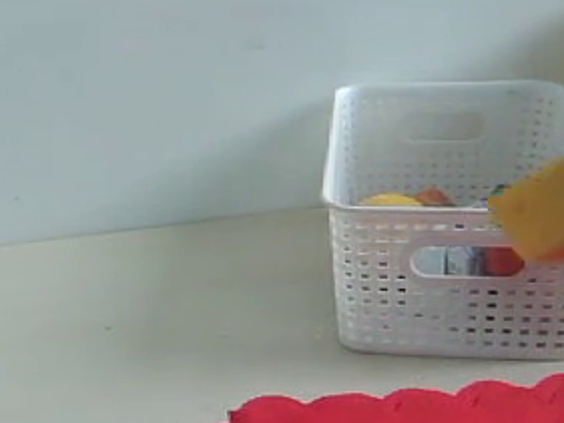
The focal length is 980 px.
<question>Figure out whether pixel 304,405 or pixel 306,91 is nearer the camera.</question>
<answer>pixel 304,405</answer>
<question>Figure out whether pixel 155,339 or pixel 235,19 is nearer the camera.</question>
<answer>pixel 155,339</answer>
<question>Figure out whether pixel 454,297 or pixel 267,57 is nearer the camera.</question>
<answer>pixel 454,297</answer>
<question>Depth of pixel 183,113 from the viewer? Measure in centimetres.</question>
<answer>68.3</answer>
